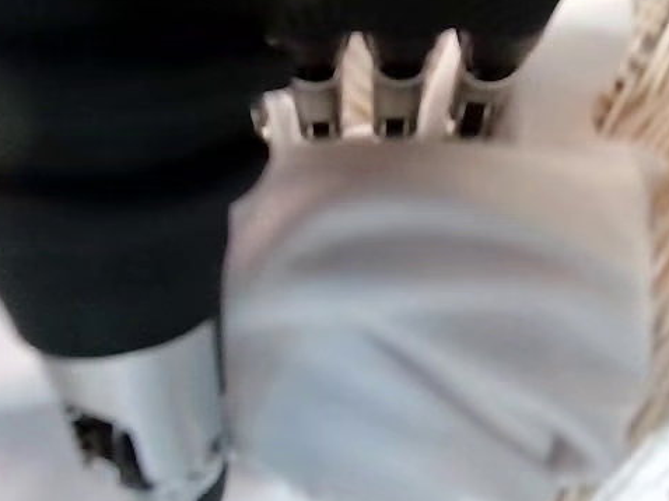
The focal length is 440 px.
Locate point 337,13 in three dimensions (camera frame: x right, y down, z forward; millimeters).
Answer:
(1, -35, 70)

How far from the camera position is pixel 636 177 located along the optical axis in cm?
12.6

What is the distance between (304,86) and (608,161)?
87 millimetres

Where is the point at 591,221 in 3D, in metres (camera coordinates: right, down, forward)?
(0.069, -0.007, 0.119)

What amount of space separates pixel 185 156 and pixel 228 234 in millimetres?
18

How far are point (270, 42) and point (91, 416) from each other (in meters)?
0.092

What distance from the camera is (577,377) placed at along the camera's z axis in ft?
0.385

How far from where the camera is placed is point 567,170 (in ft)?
0.405

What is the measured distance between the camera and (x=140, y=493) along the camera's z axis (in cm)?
11.4

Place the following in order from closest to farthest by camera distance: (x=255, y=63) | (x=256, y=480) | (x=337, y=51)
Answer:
(x=255, y=63), (x=337, y=51), (x=256, y=480)

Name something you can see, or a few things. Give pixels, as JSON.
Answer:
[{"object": "bunched cloth", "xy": [447, 353]}]

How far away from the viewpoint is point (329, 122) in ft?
0.396

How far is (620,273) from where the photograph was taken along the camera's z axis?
115 mm

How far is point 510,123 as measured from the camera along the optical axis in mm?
133

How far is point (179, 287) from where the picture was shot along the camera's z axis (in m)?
0.088

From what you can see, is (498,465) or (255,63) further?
(498,465)

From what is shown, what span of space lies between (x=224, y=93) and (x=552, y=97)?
0.108 metres

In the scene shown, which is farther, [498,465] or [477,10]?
[498,465]
